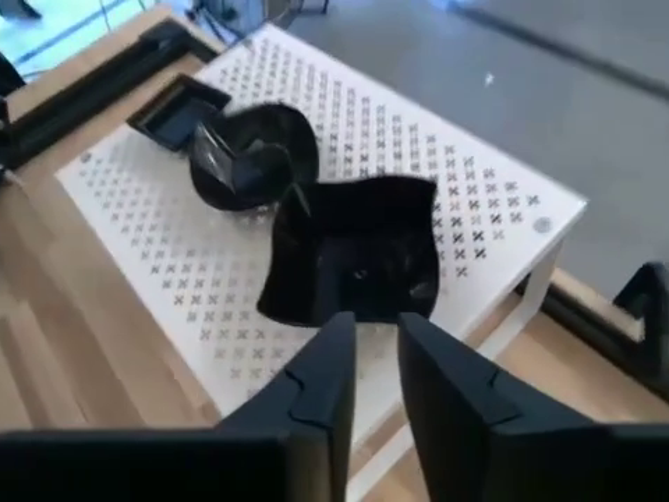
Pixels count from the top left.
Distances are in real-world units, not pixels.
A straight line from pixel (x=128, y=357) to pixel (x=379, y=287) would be 32.2 cm long.
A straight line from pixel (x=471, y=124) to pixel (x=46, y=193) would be 144.5 cm long.
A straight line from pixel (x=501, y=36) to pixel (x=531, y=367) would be 190.1 cm long.
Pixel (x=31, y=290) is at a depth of 51.4 cm.
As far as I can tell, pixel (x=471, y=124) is 166.3 cm from the camera.
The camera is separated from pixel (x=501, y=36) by 188.4 cm.
